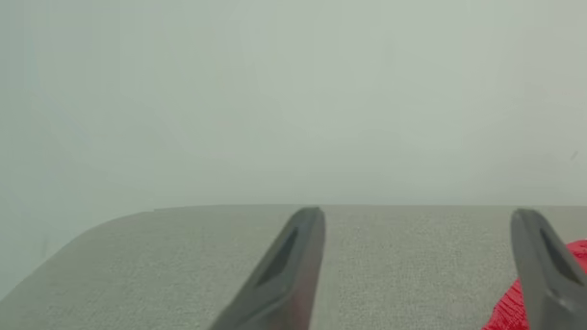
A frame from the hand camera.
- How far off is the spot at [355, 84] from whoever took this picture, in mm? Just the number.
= 631
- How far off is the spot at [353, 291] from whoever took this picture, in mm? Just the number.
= 340
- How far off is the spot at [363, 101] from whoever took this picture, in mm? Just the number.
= 636
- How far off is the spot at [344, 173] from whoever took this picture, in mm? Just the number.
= 673
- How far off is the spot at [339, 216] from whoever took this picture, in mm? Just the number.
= 471
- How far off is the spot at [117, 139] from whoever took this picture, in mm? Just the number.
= 719
